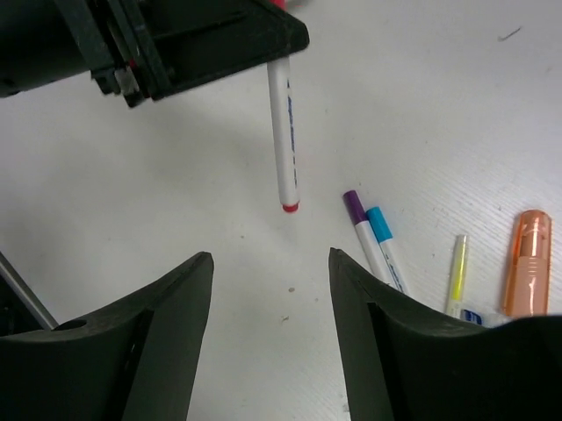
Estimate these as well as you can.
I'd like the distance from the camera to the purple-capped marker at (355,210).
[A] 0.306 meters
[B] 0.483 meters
A
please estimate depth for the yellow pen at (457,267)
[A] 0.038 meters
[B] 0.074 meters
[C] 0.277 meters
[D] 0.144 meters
C
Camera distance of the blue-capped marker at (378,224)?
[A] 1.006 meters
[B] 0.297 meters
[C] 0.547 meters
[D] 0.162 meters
B
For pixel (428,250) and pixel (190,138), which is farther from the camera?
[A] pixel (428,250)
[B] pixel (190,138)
B
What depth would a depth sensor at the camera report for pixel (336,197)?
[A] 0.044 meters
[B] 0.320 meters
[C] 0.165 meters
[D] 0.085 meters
B
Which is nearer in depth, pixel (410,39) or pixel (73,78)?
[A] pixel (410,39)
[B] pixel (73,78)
A
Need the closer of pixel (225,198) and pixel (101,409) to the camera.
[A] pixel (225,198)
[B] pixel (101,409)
B
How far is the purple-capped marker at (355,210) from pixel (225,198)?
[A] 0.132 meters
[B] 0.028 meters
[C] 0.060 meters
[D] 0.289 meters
A
